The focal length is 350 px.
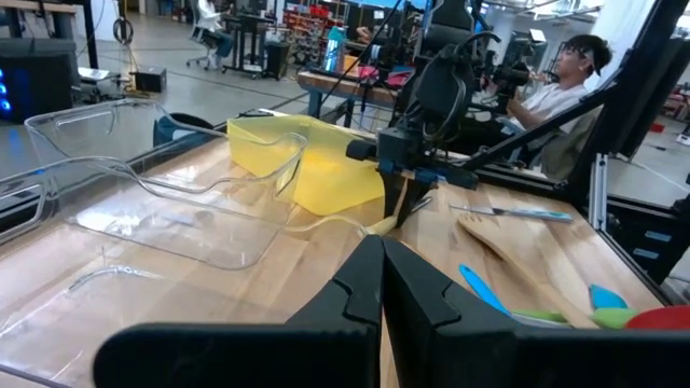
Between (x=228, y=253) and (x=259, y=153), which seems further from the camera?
(x=259, y=153)

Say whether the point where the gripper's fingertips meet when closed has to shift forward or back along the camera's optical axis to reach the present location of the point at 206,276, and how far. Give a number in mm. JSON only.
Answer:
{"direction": "forward", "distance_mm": 238}

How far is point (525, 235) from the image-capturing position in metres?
0.555

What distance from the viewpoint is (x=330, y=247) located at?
43.0 cm

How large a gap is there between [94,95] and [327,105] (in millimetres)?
2636

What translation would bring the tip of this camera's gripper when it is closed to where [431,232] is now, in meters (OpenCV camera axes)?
(0.113, 0.032, 0.399)

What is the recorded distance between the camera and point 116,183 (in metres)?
0.473

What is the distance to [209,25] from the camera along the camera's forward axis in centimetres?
456.3

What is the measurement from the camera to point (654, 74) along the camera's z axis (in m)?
0.617

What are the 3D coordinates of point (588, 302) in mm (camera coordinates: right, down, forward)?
(290, 127, 415)

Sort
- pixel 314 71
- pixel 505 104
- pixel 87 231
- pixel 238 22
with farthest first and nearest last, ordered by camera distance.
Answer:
1. pixel 238 22
2. pixel 505 104
3. pixel 314 71
4. pixel 87 231

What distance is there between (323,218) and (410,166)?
14.1cm

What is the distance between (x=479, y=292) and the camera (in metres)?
0.347

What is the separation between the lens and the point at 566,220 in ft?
2.100

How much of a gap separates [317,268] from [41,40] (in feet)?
12.488

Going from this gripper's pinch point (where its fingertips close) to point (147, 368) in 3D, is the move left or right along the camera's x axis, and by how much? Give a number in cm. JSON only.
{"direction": "left", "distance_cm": 3.1}

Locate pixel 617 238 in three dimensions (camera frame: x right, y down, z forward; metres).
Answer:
(0.603, 0.093, 0.770)

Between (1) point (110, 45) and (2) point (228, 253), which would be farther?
(1) point (110, 45)

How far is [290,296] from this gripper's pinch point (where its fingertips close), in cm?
25.5

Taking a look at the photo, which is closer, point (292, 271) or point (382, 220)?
point (292, 271)

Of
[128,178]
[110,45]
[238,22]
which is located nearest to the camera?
[128,178]

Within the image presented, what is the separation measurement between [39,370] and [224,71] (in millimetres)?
5049

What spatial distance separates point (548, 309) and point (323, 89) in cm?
165.0

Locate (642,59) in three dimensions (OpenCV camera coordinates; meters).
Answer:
(0.525, -0.245, 0.615)

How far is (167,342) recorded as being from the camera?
0.034 meters

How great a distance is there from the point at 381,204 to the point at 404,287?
489 mm

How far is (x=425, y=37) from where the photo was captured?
44.7 centimetres
